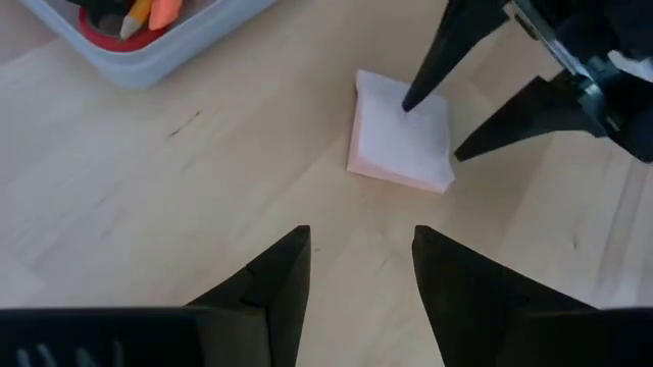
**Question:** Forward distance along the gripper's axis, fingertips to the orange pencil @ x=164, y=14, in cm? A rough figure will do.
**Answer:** 10 cm

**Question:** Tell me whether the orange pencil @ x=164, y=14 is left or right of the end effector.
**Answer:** Left

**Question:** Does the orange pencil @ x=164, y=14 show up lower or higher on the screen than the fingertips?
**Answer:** Higher

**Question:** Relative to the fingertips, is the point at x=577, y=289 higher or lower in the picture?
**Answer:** Lower

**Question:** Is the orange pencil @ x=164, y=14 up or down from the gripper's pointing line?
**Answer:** Up

